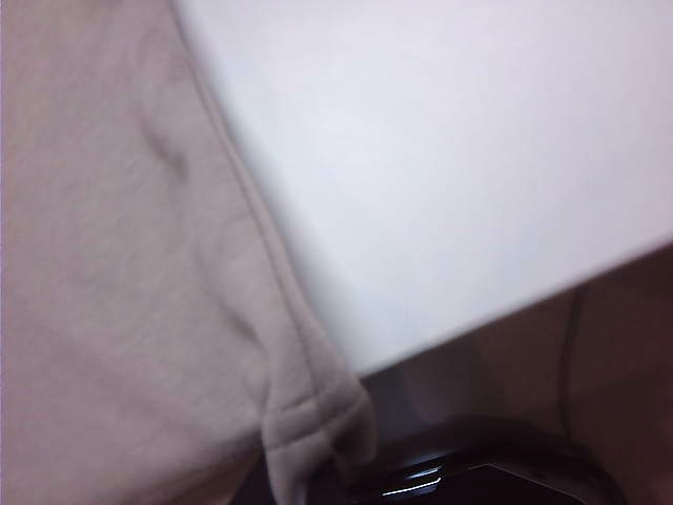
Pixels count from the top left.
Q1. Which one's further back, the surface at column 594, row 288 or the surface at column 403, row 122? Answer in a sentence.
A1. The surface at column 594, row 288 is further.

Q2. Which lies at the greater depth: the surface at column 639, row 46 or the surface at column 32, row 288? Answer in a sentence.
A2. It would be the surface at column 32, row 288.

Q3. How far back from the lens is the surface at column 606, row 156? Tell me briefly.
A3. Estimated at 7.3 centimetres.

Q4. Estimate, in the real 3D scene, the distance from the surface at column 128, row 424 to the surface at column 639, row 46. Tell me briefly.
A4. roughly 12.9 centimetres

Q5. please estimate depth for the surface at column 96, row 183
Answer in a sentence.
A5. I'd say 12.6 centimetres.

